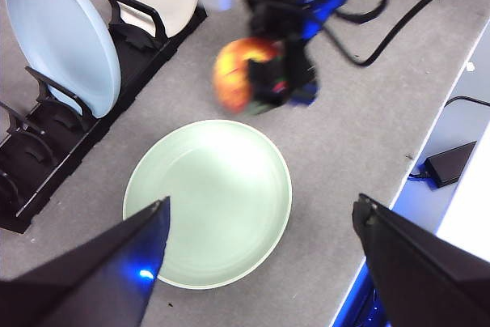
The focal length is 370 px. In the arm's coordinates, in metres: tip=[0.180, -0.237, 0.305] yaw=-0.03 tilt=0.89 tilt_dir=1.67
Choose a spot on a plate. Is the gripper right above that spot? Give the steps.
Plate: pixel (223, 175)
Spot straight below the gripper: (308, 298)
Error right in the picture ≈ -0.096 m
Error up in the picture ≈ 0.141 m
Picture right, in the arm's axes = (cos(yaw), sin(yaw)) = (cos(-0.03), sin(-0.03)) = (1.000, -0.030)
Picture up, in the arm's axes = (-sin(yaw), cos(yaw)) = (0.030, 1.000)
Move = error right × picture right + error up × picture up = -0.096 × (1.000, -0.030) + 0.141 × (0.030, 1.000) = (-0.092, 0.144) m
Target = tip + move = (0.180, -0.237) + (-0.092, 0.144) = (0.088, -0.093) m
Length of the move = √((-0.092)² + 0.144²) = 0.171 m
Lined up (within 0.02 m)? 0.171 ≥ 0.02, so no
